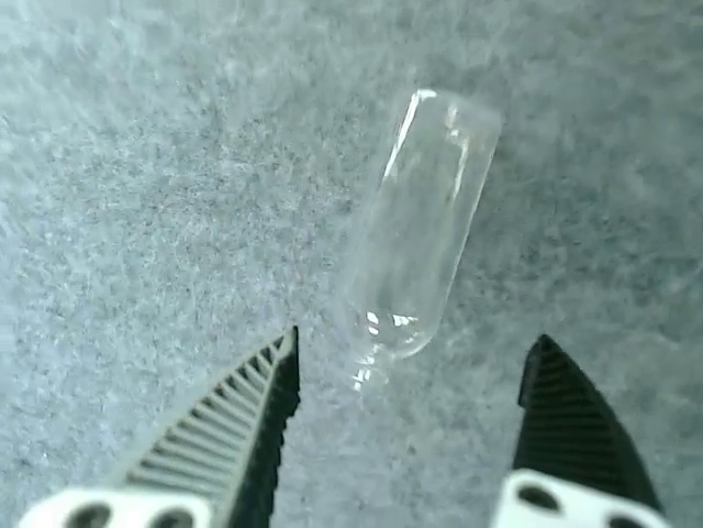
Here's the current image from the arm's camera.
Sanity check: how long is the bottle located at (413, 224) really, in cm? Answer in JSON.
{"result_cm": 14}

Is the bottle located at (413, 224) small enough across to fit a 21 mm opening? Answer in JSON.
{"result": false}

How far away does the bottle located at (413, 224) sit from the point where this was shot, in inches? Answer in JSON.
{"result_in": 9}

